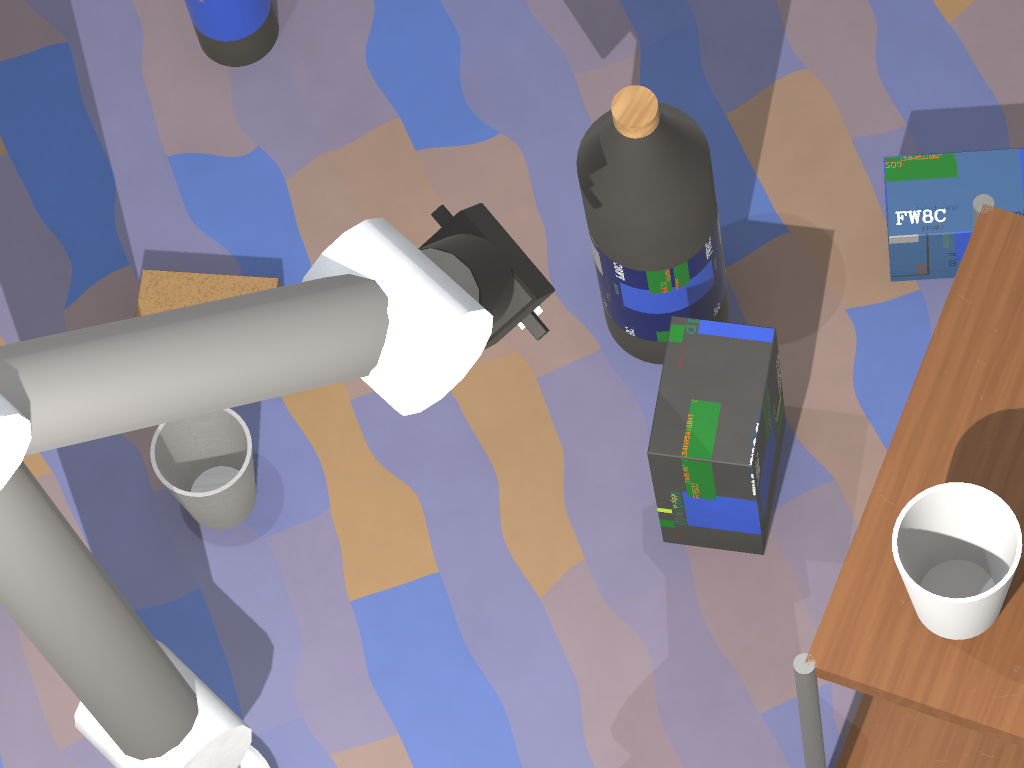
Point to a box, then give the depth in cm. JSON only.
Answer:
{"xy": [717, 434], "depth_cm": 282.9}

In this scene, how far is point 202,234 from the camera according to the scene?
3105mm

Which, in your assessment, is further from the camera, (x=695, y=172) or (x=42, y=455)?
(x=42, y=455)

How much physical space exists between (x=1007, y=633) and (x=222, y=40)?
2.695 ft

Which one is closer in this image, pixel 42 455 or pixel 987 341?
pixel 987 341

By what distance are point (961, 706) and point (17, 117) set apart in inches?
36.60

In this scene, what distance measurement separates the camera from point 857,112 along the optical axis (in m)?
3.092

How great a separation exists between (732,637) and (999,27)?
50.0cm

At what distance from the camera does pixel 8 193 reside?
10.282ft

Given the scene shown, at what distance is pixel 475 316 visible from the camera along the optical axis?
2426 millimetres

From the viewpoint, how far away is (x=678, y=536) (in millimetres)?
2960

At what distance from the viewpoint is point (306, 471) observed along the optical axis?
302.3 centimetres

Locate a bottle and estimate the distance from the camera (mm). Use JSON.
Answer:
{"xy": [651, 221], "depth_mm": 2817}

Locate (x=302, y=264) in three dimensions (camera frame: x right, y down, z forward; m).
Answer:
(-0.149, -0.085, 3.088)

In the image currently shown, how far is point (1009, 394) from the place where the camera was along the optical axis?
267.2 cm

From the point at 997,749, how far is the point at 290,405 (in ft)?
1.824

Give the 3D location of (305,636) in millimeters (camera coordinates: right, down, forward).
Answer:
(-142, 173, 2974)

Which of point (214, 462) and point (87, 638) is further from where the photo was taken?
point (214, 462)

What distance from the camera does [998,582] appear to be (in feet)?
8.558
